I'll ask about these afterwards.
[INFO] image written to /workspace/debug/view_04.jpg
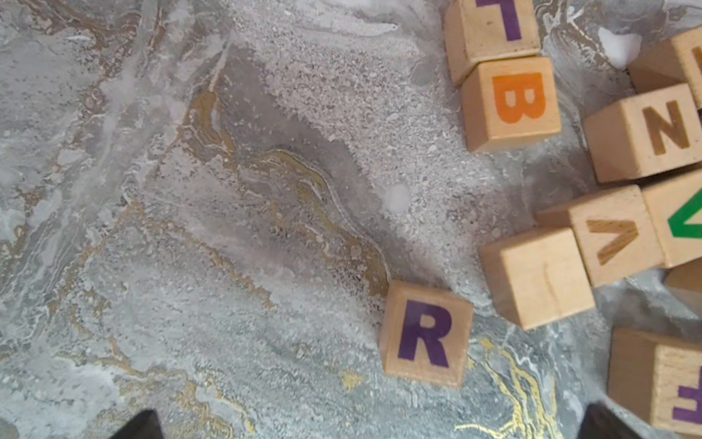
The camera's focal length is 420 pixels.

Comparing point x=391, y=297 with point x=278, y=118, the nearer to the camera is point x=391, y=297.
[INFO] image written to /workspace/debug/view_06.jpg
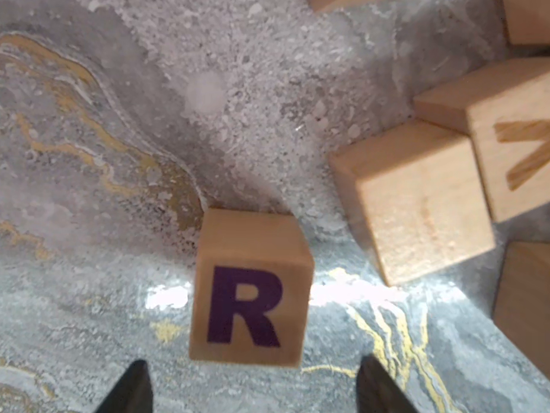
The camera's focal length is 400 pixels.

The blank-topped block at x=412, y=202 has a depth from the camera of 100 millimeters.
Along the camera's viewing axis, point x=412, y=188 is 98 millimeters out.
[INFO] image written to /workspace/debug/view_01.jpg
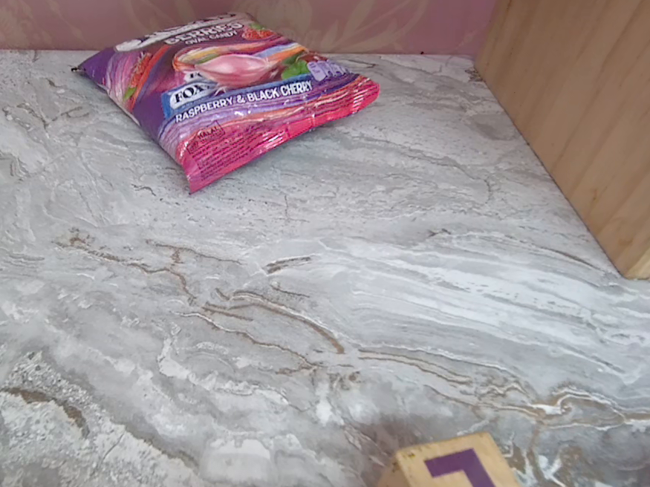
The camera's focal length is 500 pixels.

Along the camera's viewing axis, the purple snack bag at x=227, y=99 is 260 millimeters out.
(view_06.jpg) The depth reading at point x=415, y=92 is 120 millimeters.
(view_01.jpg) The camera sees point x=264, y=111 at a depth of 264 millimeters.
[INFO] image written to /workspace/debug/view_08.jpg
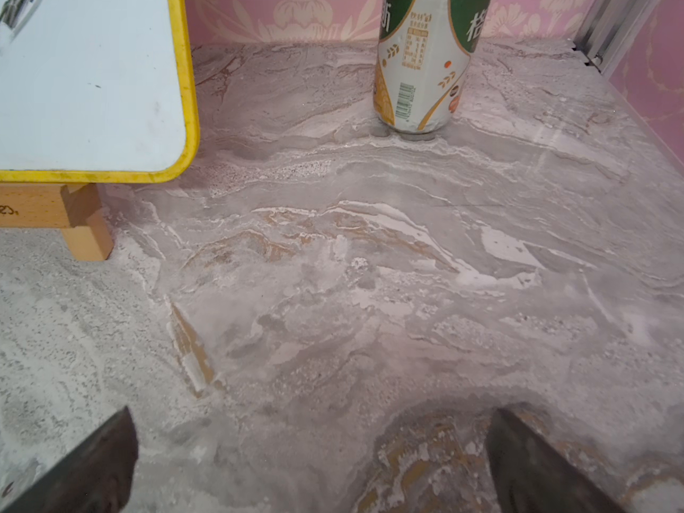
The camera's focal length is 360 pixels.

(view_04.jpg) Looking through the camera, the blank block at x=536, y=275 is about 157 millimeters away.
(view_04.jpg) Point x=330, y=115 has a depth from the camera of 189 millimeters.
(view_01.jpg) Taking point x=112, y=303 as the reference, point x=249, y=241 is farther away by 41 millimeters.
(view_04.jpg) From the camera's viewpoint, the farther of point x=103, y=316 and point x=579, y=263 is point x=103, y=316.
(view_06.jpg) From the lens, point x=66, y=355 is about 137 millimeters away.
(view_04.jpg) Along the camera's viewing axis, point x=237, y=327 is 187 millimeters out.
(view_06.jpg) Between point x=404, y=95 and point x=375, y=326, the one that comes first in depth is point x=404, y=95.
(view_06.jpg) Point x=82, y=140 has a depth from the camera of 116 millimeters.
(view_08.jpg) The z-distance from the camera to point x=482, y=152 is 272 millimeters.
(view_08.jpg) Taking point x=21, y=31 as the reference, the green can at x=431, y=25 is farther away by 71 millimeters.
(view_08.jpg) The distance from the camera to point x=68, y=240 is 190 millimeters.
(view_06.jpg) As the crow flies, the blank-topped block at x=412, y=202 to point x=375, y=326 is 60 millimeters.
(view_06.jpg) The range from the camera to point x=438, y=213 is 101 millimeters.
